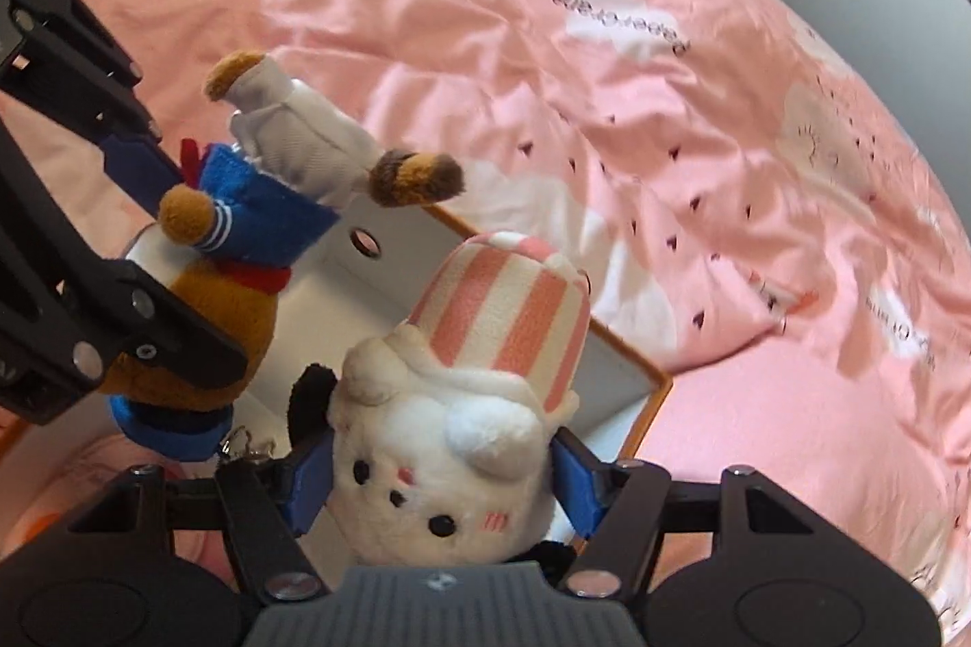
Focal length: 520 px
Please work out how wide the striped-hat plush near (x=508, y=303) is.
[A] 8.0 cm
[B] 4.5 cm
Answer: B
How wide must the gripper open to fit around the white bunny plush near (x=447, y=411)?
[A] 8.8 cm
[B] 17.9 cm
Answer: A
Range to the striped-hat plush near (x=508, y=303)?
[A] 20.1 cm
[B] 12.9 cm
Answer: B
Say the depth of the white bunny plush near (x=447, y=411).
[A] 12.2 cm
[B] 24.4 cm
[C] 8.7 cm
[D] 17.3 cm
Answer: A
